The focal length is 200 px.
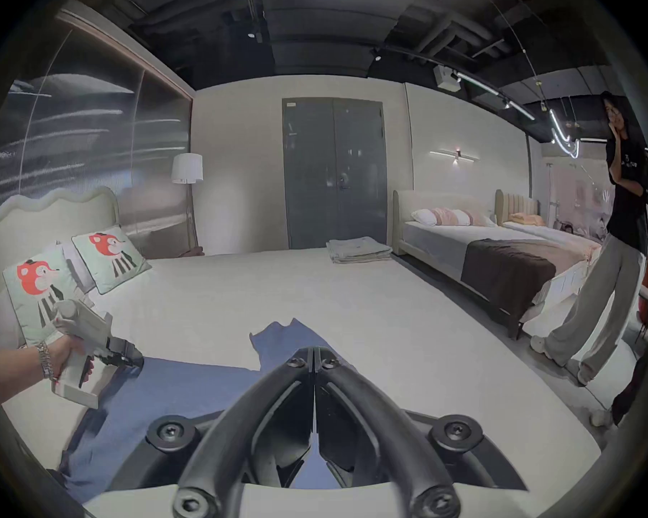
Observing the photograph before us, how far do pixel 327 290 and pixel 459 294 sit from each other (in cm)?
150.0

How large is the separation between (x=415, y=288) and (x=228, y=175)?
2725mm

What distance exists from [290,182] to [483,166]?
348.0 cm

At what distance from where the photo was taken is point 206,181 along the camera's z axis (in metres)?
2.425

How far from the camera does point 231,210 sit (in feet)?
8.486

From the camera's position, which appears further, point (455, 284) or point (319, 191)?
point (319, 191)

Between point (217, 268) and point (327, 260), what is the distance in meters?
0.560

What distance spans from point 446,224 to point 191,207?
344.6cm

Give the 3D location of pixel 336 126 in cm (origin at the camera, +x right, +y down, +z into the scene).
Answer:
(18.0, -183.9, 245.2)

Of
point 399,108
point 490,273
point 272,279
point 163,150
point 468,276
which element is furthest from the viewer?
point 399,108

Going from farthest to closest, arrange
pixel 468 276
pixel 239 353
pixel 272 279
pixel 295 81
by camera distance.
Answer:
pixel 295 81, pixel 468 276, pixel 272 279, pixel 239 353

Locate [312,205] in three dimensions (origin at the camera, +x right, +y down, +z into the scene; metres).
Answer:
(-0.150, -0.737, 2.725)

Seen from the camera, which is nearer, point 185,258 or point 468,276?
point 185,258

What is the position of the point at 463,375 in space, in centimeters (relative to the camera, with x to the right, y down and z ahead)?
(26.6, 22.1, 28.8)

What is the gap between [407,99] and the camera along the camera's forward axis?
2.376 metres

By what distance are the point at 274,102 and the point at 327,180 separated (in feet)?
4.564

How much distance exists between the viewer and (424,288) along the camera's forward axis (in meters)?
0.663

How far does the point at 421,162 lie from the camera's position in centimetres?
268.0

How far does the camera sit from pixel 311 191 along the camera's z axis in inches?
105.08

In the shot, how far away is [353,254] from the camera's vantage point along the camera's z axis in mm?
959

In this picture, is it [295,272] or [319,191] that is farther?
[319,191]

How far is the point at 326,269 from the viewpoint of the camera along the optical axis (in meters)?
0.887

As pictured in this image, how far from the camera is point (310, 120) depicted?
2390mm
